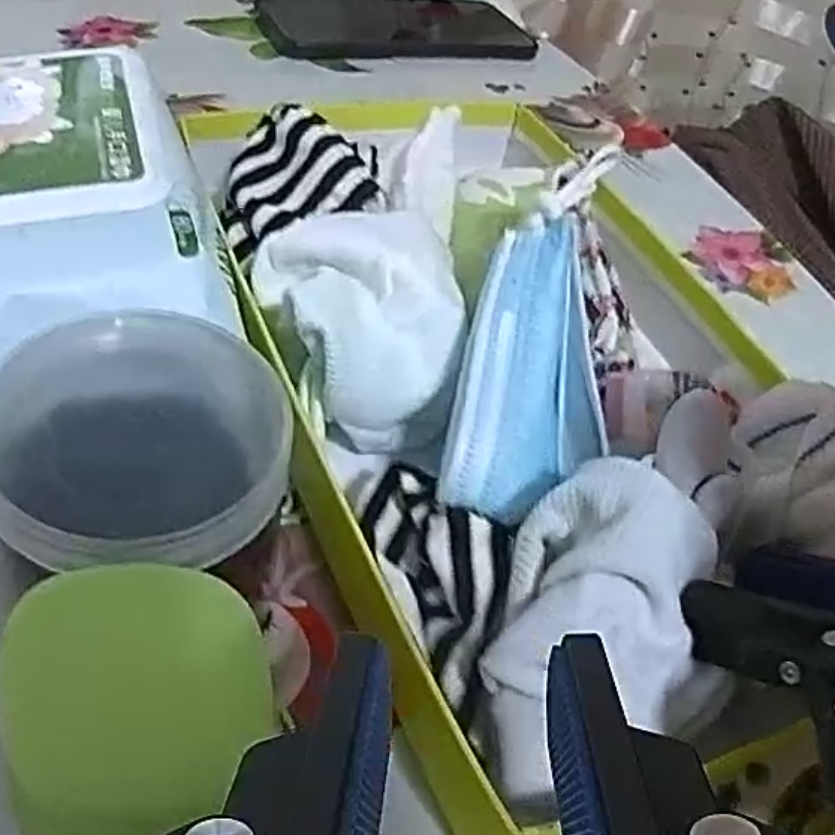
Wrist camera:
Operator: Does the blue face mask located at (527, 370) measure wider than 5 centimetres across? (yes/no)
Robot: No.
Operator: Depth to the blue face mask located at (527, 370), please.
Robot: 23.2 centimetres.
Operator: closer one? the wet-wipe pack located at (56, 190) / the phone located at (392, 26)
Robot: The wet-wipe pack.
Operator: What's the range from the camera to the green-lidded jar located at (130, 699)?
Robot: 14.0 centimetres.
